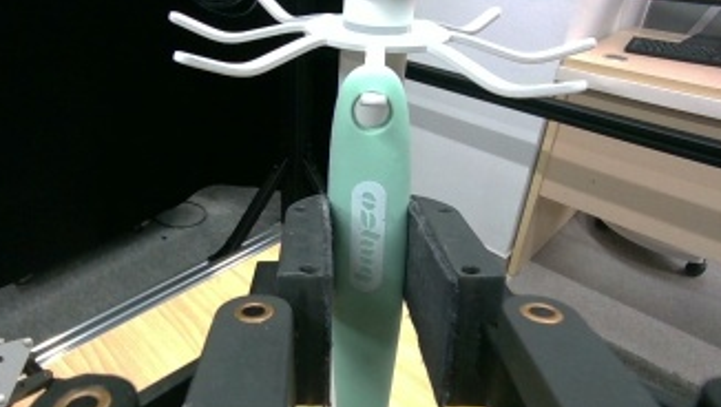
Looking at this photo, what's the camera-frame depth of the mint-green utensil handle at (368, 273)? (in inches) 4.3 inches.
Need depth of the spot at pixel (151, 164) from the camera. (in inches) 60.3 inches.
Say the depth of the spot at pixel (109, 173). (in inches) 55.9 inches.
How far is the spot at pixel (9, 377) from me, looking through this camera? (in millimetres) 317 millimetres.
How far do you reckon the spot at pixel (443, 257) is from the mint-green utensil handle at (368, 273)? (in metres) 0.029 metres.
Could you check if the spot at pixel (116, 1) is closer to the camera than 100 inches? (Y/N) Y.
